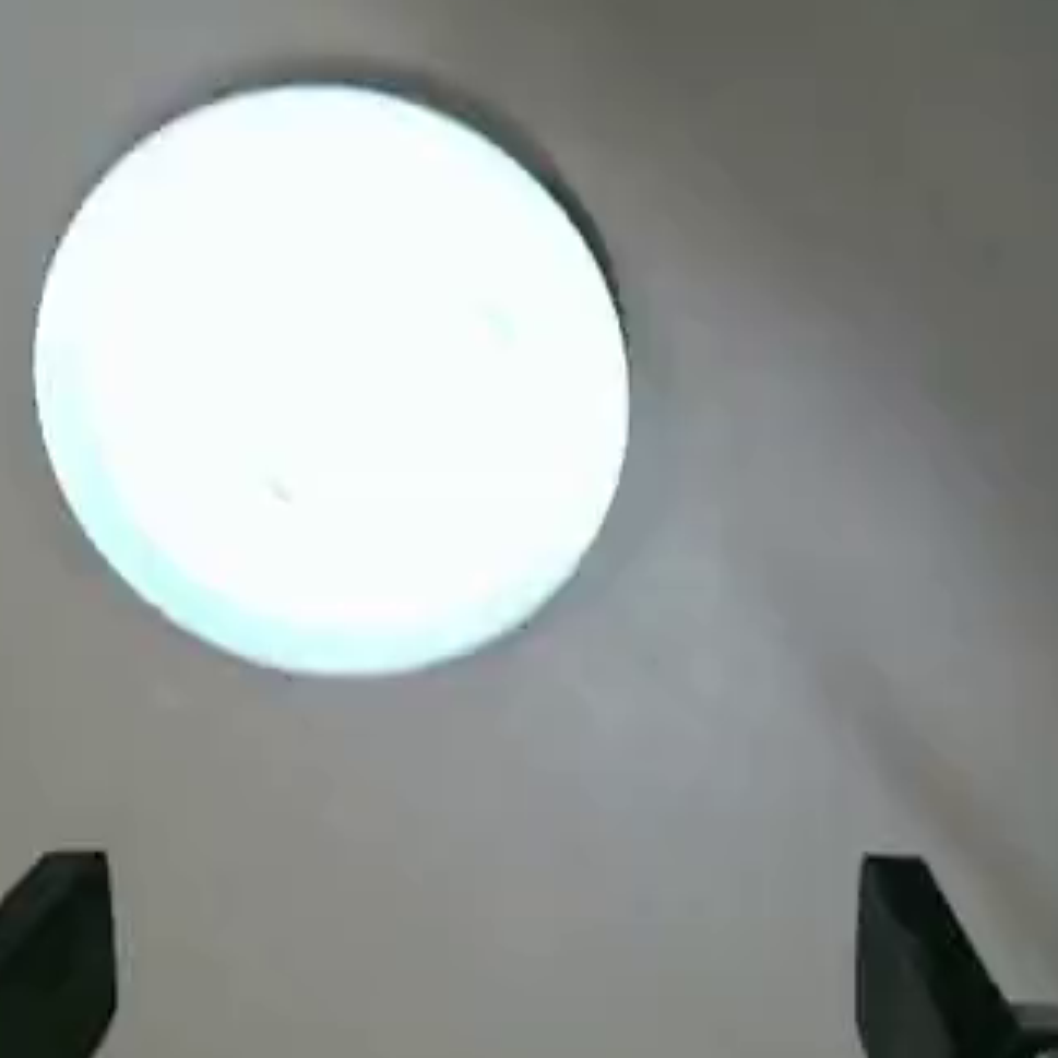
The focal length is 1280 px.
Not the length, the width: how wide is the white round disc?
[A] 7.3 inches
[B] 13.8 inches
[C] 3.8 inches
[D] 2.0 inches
[A] 7.3 inches
